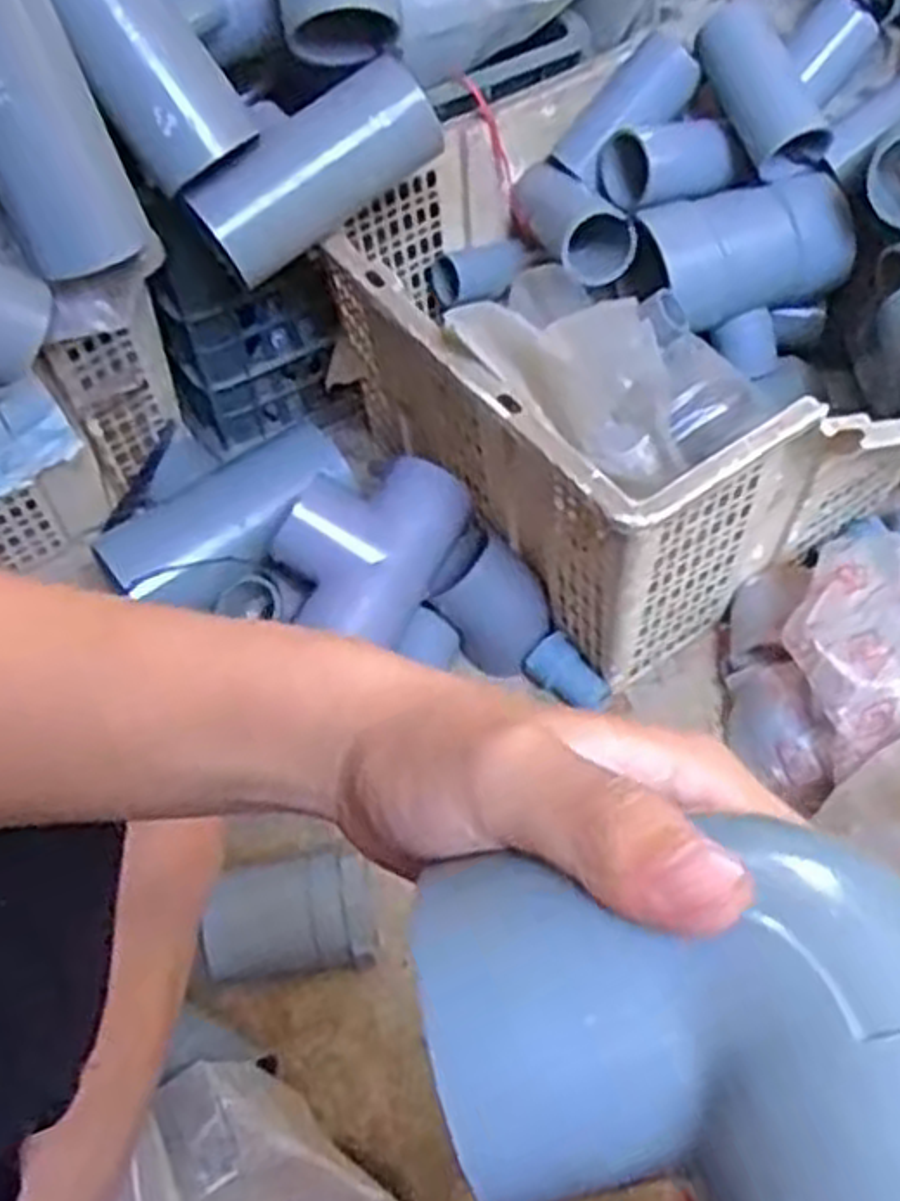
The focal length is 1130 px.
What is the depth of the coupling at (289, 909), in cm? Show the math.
Edges: (203, 921), (376, 921)
True size ≈ 10.4 cm
Size in pixels = 376 - 203 = 173 px
Depth = focal length × true size / size in pixels = 1130 × 10.4 / 173 = 67.9 cm
